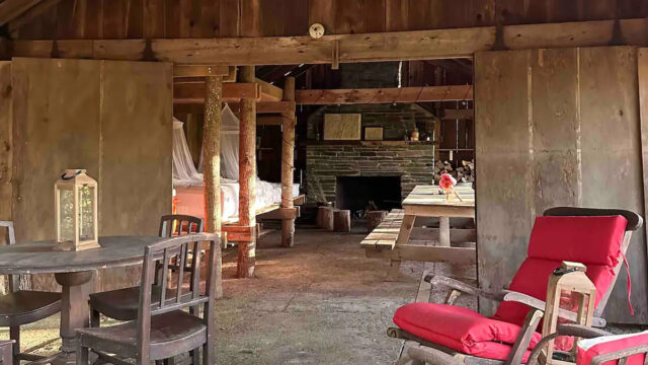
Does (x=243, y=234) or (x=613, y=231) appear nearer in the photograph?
(x=613, y=231)

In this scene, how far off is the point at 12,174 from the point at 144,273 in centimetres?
304

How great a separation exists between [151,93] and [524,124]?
3.21m

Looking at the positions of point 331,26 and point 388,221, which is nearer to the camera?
point 331,26

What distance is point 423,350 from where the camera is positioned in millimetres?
1715

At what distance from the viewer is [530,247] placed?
3.05m

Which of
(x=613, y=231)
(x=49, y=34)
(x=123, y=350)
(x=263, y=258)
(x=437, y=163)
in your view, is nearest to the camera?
(x=123, y=350)

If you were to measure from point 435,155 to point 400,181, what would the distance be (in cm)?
102

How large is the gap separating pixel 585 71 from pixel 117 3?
160 inches

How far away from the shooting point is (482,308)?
4.09 meters

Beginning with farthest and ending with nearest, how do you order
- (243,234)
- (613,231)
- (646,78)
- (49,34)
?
(243,234)
(49,34)
(646,78)
(613,231)

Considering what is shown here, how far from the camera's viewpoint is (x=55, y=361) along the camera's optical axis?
8.90 ft

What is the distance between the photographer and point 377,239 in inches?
182

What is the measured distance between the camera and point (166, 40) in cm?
453

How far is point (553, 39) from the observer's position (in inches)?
159

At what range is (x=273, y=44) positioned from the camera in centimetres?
443

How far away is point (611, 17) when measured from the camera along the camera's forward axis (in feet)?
13.1

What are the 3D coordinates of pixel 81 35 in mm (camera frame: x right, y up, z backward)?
(-2213, 1335, -4562)

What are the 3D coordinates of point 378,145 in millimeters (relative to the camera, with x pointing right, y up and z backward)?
(1207, 823, -11141)

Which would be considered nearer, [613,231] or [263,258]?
[613,231]

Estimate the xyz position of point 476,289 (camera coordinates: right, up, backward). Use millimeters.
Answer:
(899, -630, -2949)

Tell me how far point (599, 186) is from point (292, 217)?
4.99 metres

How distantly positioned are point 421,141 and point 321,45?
6.86m
